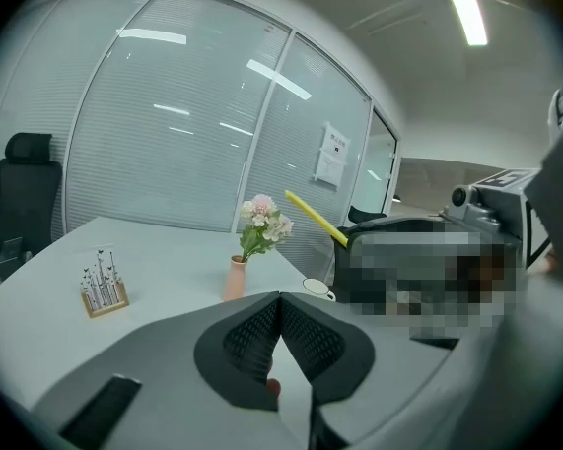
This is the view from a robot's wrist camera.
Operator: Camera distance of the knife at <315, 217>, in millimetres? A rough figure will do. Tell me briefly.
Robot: About 123mm from the camera.
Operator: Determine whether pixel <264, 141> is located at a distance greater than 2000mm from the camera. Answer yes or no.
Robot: no
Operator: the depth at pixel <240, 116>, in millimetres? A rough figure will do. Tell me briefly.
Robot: Depth: 739mm.
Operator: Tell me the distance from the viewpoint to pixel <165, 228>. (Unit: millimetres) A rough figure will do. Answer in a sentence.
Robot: It's 677mm away.
